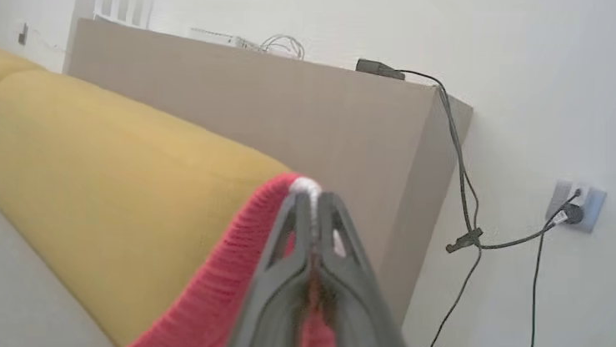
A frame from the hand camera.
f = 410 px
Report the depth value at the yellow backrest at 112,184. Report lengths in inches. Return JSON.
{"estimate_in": 30.3}
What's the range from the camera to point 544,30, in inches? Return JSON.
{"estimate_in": 33.6}
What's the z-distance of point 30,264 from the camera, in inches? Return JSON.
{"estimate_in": 31.8}
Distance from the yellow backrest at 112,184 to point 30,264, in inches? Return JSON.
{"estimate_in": 9.8}
